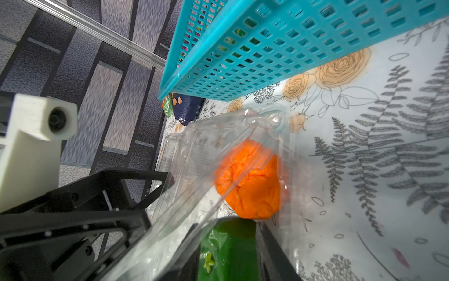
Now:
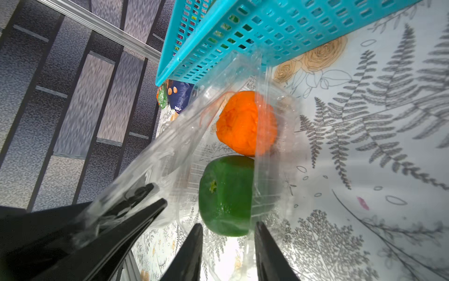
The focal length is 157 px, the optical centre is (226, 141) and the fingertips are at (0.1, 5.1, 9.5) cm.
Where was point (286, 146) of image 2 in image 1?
[299, 172]
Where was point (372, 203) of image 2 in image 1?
[414, 260]
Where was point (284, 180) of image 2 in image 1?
[297, 211]
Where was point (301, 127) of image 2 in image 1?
[317, 151]
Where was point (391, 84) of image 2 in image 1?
[433, 108]
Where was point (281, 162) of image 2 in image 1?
[293, 190]
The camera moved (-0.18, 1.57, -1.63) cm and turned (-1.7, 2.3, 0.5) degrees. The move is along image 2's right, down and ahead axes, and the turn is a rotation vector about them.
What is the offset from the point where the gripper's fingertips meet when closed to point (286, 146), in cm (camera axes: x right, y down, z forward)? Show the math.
Same point in image 1: (299, 172)
Lens distortion: small, but non-square pixels can throw off triangulation
Depth ~ 16.0 cm
Right of the camera = (x - centre x) * depth / focal length = (286 - 226) * 16.0 / 157 = 6.1 cm
Down from the camera = (y - centre y) * depth / focal length = (146 - 141) * 16.0 / 157 = 0.5 cm
Offset = (right, down, depth) - fingertips = (6.1, 0.5, 16.0) - (0.1, 5.1, 9.5) = (6.0, -4.6, 6.5) cm
Is that point where the fingertips would close? no
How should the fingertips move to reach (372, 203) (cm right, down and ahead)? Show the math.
Same point in image 1: (414, 260)
Lens distortion: small
Without the rotation = (414, 260) rotated by (1.7, -2.3, -0.5) degrees = (397, 246)
Parallax in y = 246 - 203 = 43 px
Pixels from centre = 246 - 141 = 105 px
Depth = (focal length * move down - pixels from centre * move ahead) / parallax = (157 * 1.57 - 105 * (-1.63)) / 43 = (246.49 - (-171.15)) / 43 = 417.64 / 43 = 9.7 cm
Right of the camera ~ 9.0 cm
Down from the camera ~ 3.6 cm
Offset = (right, down, depth) - fingertips = (9.0, 3.6, 9.7) - (0.1, 5.1, 9.5) = (8.9, -1.5, 0.2) cm
Is that point where the fingertips would close? no
